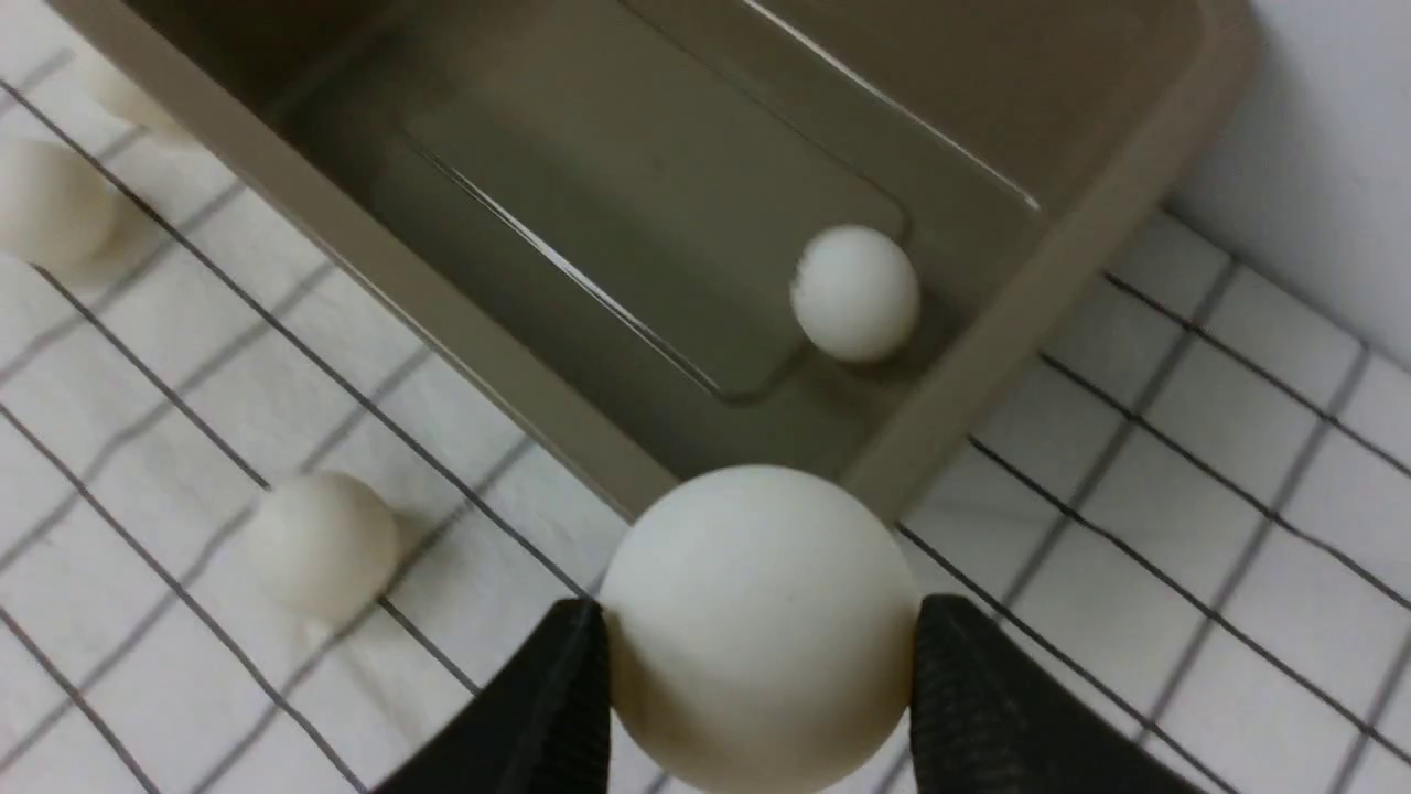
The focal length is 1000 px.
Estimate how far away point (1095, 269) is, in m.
0.245
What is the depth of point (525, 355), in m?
0.234
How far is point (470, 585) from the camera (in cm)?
30.2
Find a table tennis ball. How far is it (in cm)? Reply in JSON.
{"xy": [762, 599], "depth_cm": 10.8}
